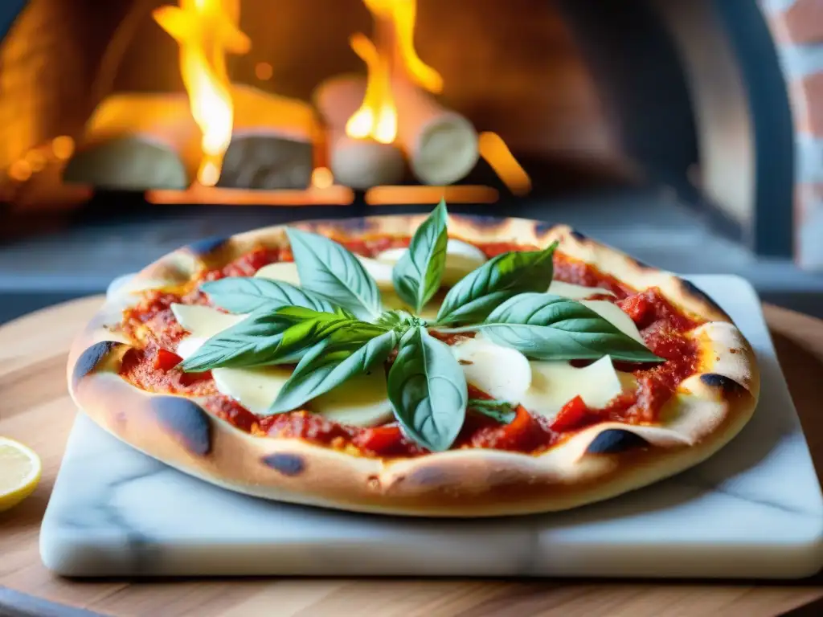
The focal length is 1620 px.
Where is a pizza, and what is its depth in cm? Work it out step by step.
Location: (418, 366)
Opposite edges: (72, 356), (759, 381)
Size in pixels = √((759 − 72)² + (381 − 356)²) = 687 px
Real size ≈ 29.5 cm
Distance = focal length × real size ÷ size in pixels = 1620 × 29.5 ÷ 687 = 69.6 cm
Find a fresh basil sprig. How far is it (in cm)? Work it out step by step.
Location: (375, 340)
Opposite edges: (204, 343), (661, 360)
Size in pixels = √((661 − 204)² + (360 − 343)²) = 457 px
Real size ≈ 19.9 cm
Distance = focal length × real size ÷ size in pixels = 1620 × 19.9 ÷ 457 = 70.5 cm
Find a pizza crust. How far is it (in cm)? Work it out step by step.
Location: (443, 471)
Opposite edges: (72, 392), (754, 407)
Size in pixels = √((754 − 72)² + (407 − 392)²) = 682 px
Real size ≈ 27.4 cm
Distance = focal length × real size ÷ size in pixels = 1620 × 27.4 ÷ 682 = 65.1 cm
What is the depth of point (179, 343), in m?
0.744
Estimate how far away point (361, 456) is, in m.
0.651
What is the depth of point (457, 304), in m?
0.742
